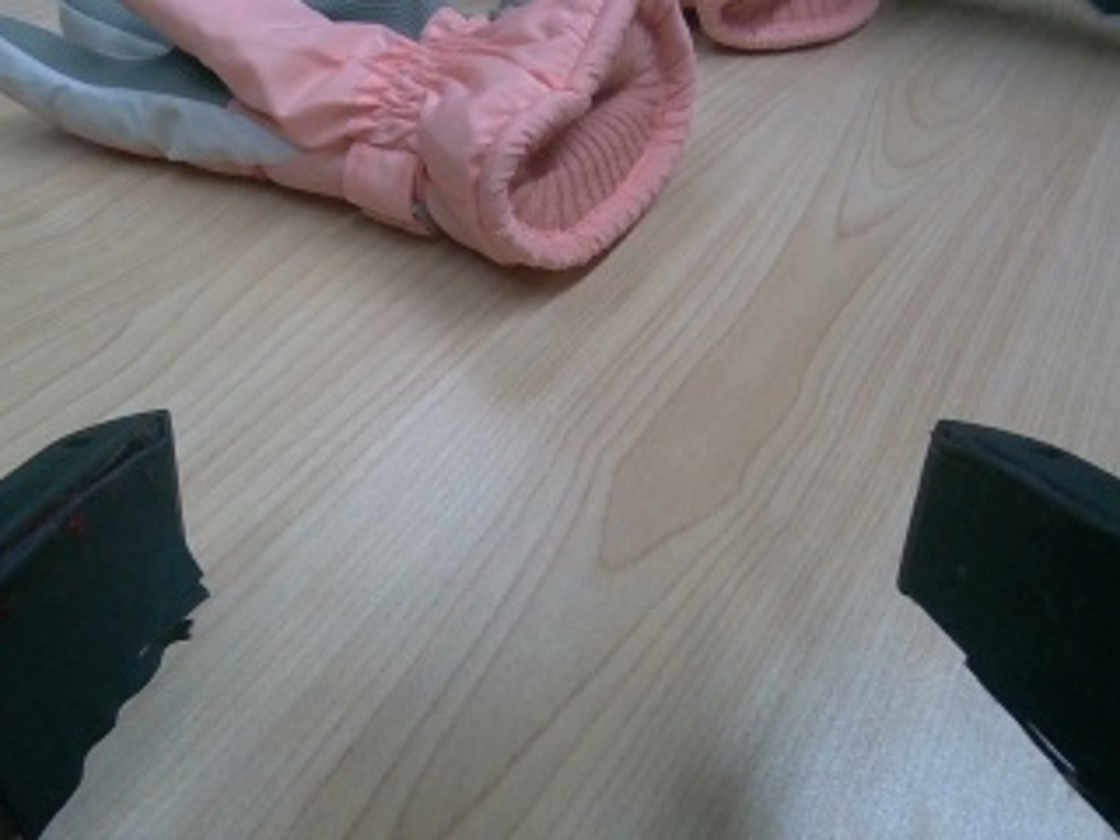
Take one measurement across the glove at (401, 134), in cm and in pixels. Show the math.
Real span ≈ 18.2 cm
Edges: (82, 134), (684, 134)
Span in the image = 684 - 82 = 602 px
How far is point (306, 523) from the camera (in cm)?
14.7
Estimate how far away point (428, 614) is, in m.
0.134
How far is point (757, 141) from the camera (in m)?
0.243
